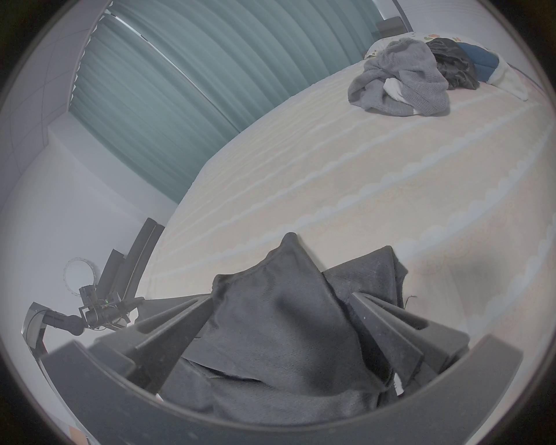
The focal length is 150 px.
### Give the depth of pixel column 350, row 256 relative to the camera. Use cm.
The depth is 13 cm.

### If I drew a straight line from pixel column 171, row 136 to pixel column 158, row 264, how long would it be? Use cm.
About 162 cm, straight-line.

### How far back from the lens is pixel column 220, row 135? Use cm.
Around 138 cm.

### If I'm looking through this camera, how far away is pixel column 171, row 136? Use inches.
That's 53 in.

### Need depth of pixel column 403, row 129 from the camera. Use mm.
Estimated at 157 mm.

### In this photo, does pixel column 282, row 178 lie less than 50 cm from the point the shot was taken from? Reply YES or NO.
YES

